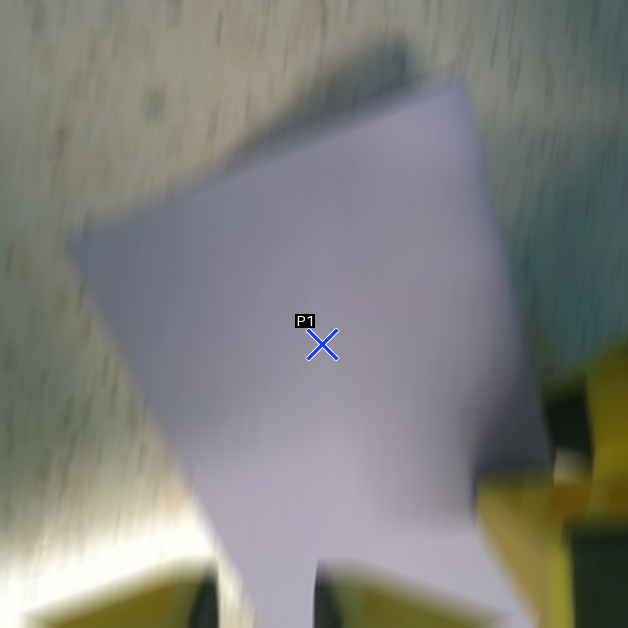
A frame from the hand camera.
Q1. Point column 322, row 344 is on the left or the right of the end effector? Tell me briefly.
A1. Right, that's it.

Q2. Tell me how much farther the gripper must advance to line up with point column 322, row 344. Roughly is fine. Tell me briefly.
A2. Something like 0.06 m.

